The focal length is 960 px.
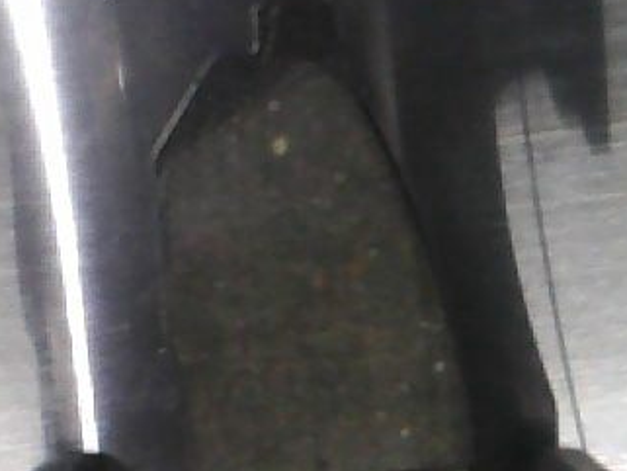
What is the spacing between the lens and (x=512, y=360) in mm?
135

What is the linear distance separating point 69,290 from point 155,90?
2.9 cm

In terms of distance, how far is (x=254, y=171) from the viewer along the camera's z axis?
118 mm

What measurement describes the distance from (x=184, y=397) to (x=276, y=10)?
5.2 cm

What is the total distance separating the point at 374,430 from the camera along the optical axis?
119 millimetres

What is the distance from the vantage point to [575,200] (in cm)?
13.3

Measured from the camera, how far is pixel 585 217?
13.3 cm

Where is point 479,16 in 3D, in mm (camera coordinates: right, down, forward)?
(22, -29, 128)

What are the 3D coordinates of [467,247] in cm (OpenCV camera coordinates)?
(2.1, 0.2, 13.3)

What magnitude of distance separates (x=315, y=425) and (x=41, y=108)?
5.5cm

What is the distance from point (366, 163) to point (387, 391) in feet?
0.094

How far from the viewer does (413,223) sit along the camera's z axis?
0.122 m

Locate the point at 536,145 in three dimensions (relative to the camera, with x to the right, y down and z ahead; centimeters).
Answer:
(3.0, -1.2, 13.1)

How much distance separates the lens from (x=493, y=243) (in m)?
0.133

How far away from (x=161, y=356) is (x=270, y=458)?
2.3 centimetres

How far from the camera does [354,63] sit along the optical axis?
12.9cm

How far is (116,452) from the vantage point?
0.134 metres
